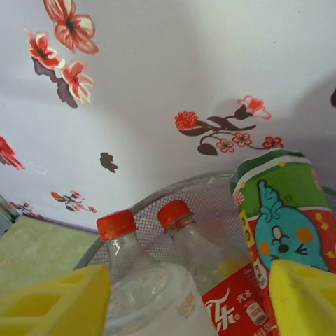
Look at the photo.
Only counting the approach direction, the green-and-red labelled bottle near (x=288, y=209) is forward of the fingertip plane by 7.5cm.
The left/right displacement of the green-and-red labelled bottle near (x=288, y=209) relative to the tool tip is 6.3cm to the right.
